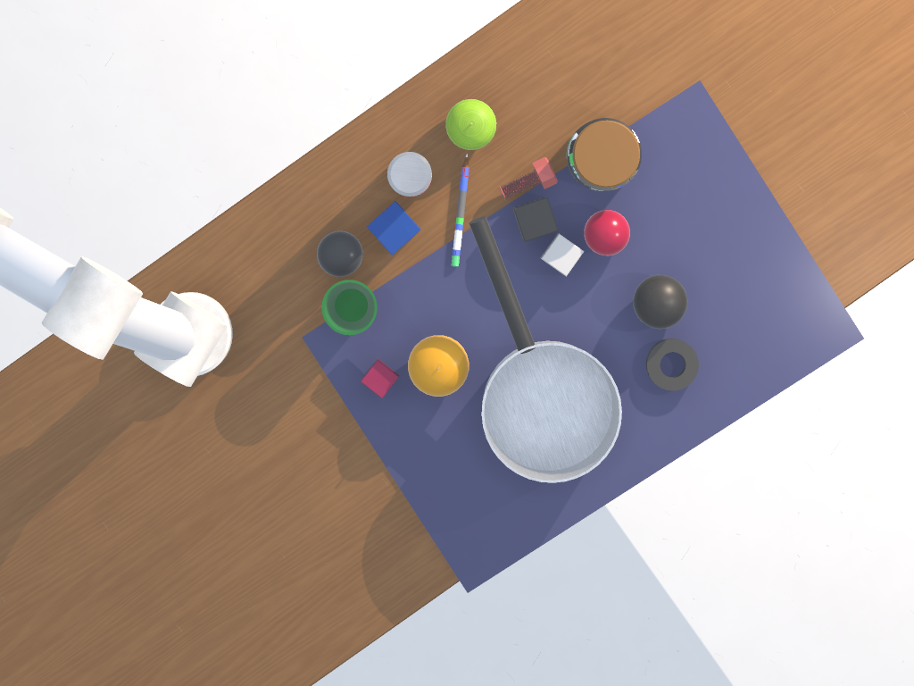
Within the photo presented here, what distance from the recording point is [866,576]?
3974mm

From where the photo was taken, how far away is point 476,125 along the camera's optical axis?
3.229m

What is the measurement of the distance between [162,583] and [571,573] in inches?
33.56

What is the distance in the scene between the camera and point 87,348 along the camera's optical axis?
114.10 inches

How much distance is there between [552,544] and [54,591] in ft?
3.020

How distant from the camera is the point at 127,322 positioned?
9.672ft

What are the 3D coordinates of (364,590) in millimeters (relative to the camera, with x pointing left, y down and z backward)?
(116, 310, -3315)

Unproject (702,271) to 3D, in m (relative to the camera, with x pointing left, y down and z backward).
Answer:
(-0.305, -0.088, -3.295)

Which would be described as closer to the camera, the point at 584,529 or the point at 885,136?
the point at 885,136

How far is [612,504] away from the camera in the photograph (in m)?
3.966

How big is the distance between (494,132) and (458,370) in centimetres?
29.5

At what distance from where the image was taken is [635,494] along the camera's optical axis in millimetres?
3965

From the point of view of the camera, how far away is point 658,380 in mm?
3283

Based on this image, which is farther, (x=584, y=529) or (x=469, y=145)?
(x=584, y=529)

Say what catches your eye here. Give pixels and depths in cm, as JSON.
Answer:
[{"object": "ball", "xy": [660, 301], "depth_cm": 323.0}, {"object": "bolt", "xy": [533, 178], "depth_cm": 326.5}]

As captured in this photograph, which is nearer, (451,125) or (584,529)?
(451,125)

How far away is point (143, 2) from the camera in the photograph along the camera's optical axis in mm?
3921

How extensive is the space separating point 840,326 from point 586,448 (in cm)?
35.0
